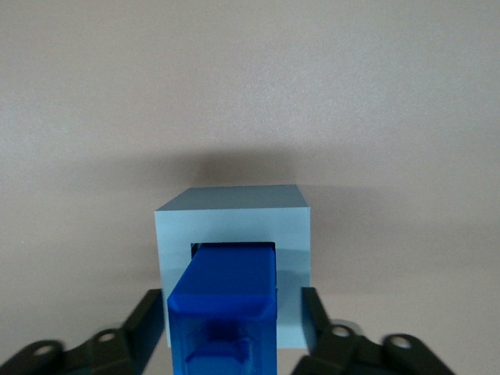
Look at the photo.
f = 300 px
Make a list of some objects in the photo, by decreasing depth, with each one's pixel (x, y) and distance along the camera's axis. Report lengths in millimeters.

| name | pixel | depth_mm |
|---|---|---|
| light blue box | [280, 215] | 170 |
| blue plastic block | [222, 310] | 121 |

